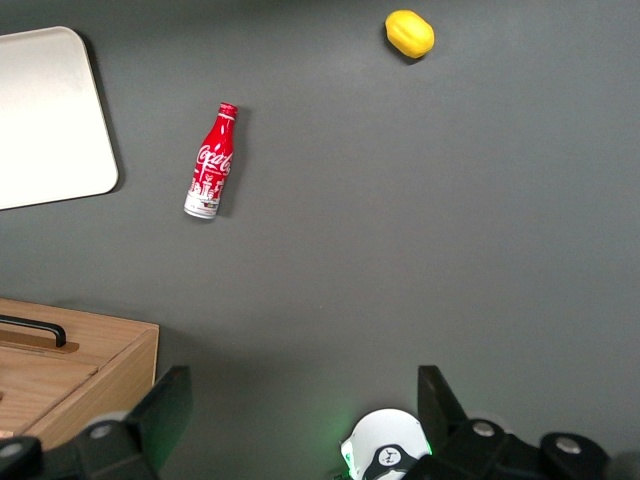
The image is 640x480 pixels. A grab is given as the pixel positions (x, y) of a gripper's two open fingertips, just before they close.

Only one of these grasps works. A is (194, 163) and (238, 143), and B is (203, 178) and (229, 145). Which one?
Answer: A

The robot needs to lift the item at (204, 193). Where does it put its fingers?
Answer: [[195, 155], [236, 168]]

